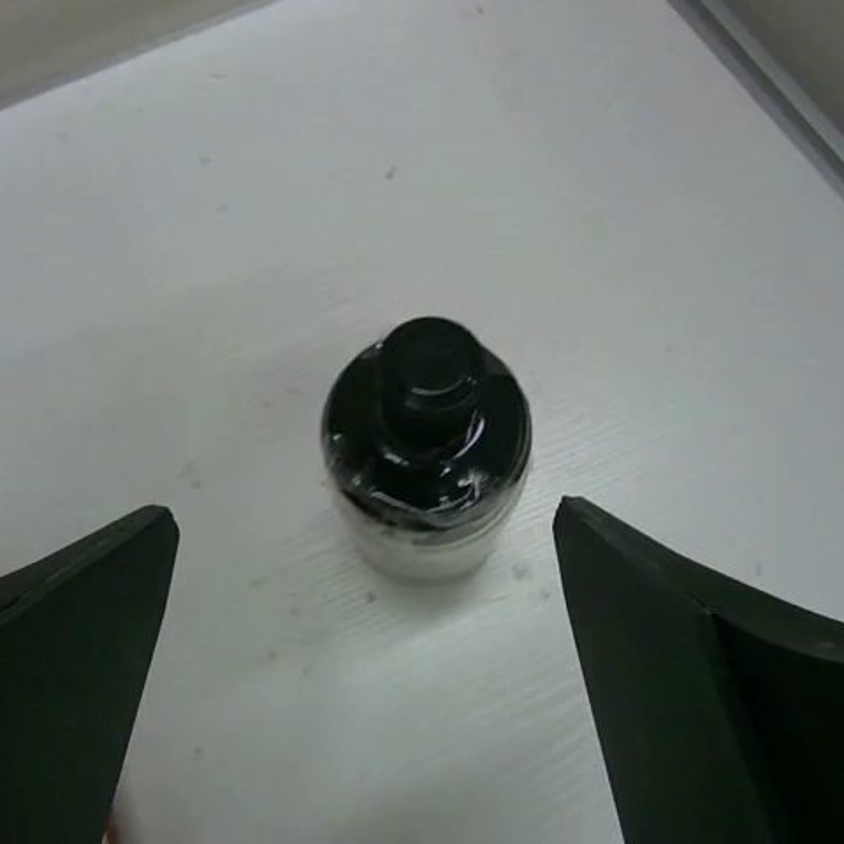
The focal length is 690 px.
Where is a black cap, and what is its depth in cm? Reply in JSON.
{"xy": [431, 361], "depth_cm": 15.4}
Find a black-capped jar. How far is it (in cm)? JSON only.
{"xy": [428, 422], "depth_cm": 16.0}
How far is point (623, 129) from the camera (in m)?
0.351
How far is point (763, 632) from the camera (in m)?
0.076
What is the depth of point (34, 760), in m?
0.089
